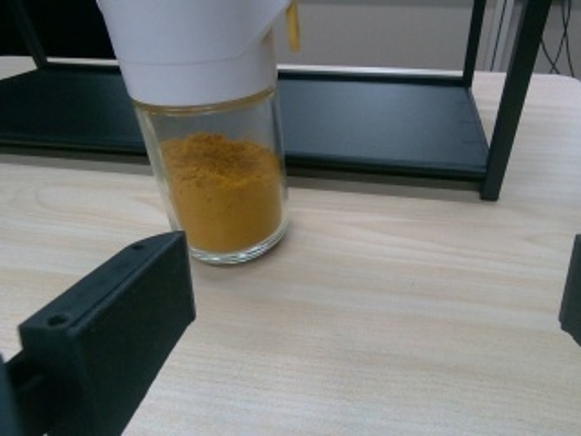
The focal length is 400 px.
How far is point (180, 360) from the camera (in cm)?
14.5
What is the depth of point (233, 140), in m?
0.151
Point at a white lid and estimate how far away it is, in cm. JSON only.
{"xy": [191, 44], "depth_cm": 12.8}
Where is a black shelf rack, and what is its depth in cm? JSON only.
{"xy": [389, 124], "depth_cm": 29.4}
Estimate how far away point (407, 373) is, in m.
0.141
